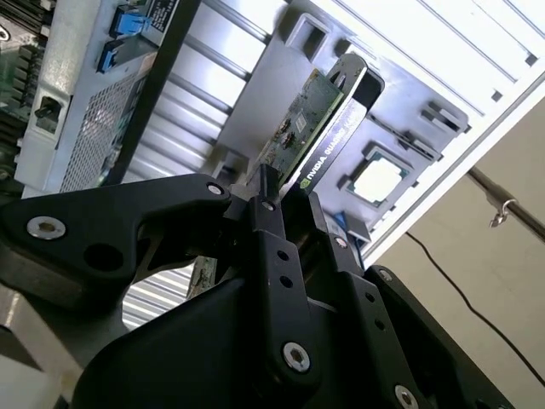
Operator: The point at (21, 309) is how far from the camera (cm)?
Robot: 6.1 cm
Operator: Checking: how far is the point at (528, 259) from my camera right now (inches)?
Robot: 63.0 in
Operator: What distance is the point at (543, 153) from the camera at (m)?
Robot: 1.299 m
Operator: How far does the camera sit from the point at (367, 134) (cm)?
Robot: 35.6 cm
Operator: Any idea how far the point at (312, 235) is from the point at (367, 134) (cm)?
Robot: 25.9 cm
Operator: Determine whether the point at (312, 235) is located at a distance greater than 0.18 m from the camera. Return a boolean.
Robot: False
